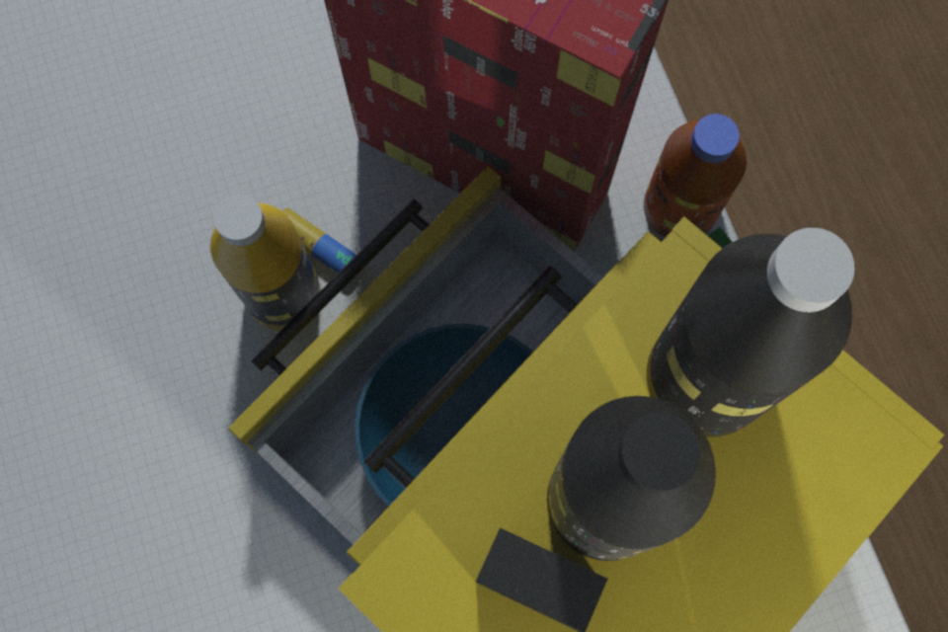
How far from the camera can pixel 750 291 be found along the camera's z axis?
0.462 metres

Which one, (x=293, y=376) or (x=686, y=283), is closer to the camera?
(x=686, y=283)

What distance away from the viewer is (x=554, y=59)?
617 mm

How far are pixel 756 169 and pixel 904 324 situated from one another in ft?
0.946

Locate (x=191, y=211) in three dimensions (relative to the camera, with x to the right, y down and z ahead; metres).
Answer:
(-0.224, -0.082, 0.897)

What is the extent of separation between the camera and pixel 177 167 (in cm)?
90.6

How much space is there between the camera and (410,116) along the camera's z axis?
0.805m

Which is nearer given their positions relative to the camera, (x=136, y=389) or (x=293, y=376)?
(x=293, y=376)

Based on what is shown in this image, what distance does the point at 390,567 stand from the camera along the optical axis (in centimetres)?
60.6

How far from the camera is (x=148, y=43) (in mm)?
934

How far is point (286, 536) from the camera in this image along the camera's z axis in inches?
32.75

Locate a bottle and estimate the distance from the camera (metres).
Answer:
(754, 328), 0.465 metres

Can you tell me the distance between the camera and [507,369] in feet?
2.720

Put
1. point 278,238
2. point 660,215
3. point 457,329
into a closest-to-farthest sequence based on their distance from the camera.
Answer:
point 278,238
point 457,329
point 660,215

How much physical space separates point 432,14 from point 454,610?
1.085ft

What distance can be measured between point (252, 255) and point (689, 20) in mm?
1085

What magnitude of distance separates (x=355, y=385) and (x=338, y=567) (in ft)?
0.436

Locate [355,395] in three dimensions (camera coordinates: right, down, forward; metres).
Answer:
(-0.089, 0.059, 0.845)
